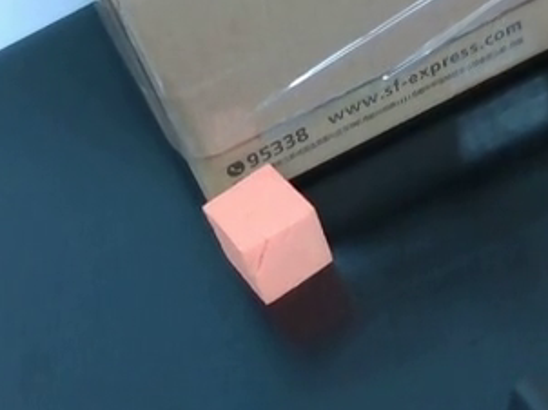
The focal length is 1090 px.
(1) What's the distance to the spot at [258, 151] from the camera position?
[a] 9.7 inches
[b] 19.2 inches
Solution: b
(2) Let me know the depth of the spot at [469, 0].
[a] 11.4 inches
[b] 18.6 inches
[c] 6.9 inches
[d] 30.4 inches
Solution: b
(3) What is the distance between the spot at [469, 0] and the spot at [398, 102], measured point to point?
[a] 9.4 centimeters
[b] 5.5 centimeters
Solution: b
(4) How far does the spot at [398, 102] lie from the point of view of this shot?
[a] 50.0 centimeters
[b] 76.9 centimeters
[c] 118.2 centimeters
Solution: a
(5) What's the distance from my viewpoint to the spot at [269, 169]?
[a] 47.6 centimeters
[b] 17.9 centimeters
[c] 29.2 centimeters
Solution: a
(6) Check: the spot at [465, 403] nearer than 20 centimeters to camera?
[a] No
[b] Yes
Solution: a
